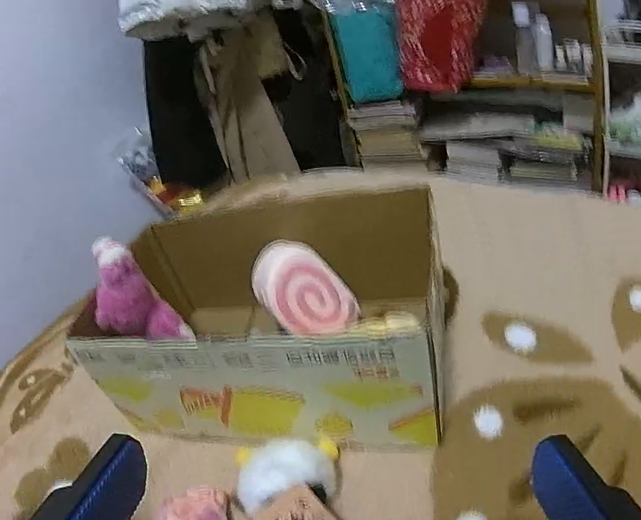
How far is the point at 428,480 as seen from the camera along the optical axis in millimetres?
255

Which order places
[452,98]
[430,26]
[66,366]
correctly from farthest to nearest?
[452,98] → [430,26] → [66,366]

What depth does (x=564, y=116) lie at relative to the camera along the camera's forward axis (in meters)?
1.039

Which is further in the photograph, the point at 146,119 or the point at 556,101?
the point at 146,119

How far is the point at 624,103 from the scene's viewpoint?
2.972 feet

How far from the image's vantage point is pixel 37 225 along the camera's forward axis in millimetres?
1133

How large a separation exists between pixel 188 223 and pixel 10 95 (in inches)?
41.53

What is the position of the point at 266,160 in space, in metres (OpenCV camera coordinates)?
(-0.157, -0.292, 1.321)

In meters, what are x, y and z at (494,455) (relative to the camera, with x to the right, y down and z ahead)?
(0.108, 0.121, 0.255)

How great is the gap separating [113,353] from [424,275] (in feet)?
0.778

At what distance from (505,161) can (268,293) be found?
1.038 meters

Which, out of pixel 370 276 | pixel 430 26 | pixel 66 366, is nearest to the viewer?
pixel 370 276

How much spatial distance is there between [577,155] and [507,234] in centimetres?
78.0

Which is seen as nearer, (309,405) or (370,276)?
(309,405)

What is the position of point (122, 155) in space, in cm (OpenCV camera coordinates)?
(-58.5, -31.8, 125.7)

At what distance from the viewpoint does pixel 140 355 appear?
0.856 ft

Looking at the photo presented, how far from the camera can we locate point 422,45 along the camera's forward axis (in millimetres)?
985

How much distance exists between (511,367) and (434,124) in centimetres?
100.4

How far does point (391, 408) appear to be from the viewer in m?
0.250

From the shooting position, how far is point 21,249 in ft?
3.607

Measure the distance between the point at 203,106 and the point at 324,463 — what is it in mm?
1146

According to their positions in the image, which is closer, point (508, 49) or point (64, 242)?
point (508, 49)

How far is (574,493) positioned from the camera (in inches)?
2.95
